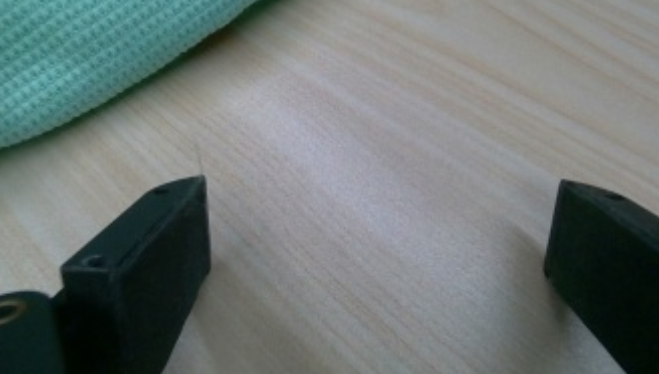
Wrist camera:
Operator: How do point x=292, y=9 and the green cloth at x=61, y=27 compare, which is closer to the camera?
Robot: the green cloth at x=61, y=27
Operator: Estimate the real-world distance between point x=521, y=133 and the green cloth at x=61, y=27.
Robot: 127mm
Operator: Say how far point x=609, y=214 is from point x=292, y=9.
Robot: 114mm
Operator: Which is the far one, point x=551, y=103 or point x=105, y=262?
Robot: point x=551, y=103
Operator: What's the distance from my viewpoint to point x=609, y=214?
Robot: 71mm
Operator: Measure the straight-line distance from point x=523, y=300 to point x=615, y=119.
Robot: 62mm
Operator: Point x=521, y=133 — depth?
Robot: 121mm
